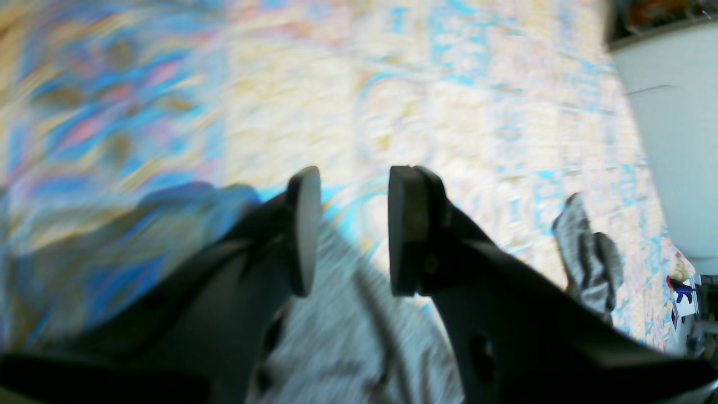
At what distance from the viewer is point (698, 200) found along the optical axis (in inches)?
27.18

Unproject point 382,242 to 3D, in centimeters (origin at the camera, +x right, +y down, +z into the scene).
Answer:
(1.5, 3.1, 24.5)

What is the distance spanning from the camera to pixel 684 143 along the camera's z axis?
2.066ft

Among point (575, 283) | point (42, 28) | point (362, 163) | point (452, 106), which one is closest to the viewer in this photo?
point (42, 28)

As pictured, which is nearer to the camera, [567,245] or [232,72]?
[232,72]

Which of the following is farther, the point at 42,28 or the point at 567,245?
the point at 567,245

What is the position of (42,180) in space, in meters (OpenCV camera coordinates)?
(-0.144, -0.011, 0.134)

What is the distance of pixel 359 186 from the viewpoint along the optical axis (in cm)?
23.5

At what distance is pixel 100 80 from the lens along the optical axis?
14.9 centimetres

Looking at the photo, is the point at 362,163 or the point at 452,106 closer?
the point at 362,163

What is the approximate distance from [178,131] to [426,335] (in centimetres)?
23.7

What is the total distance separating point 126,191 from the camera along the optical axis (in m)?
0.152

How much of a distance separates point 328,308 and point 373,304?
0.039 metres

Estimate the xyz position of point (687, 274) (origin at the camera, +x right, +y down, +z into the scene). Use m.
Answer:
(0.902, 0.197, 0.835)

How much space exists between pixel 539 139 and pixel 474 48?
0.165 meters

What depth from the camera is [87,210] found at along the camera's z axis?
143mm

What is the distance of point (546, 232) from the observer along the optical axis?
1.331ft

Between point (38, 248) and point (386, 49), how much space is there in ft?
0.847

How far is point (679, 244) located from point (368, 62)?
1011mm

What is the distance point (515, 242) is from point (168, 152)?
352mm

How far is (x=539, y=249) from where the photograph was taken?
0.391 metres

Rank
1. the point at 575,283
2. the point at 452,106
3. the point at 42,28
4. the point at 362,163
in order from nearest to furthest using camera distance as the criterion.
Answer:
the point at 42,28 → the point at 362,163 → the point at 452,106 → the point at 575,283

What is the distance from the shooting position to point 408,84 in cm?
27.4
